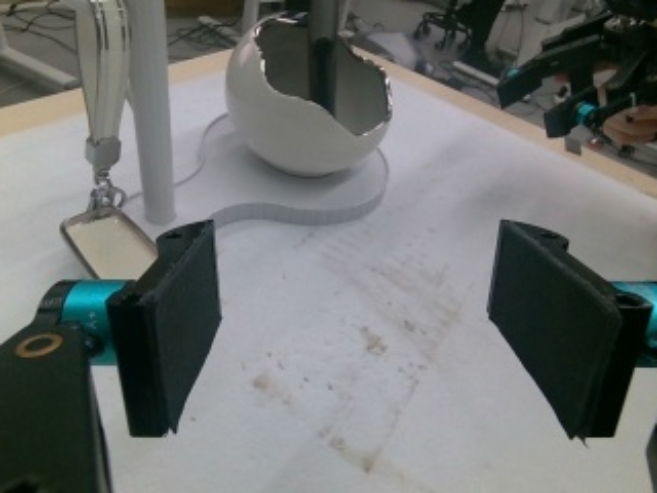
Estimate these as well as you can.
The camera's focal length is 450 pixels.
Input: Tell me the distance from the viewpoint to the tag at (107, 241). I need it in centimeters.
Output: The depth is 26.0 cm.
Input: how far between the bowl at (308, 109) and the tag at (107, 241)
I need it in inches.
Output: Around 6.0 in, point to point.
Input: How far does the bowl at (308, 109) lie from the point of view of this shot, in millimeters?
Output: It's 300 mm away.
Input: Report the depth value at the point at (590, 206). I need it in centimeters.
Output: Looks like 46.9 cm.
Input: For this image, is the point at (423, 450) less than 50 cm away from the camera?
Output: Yes
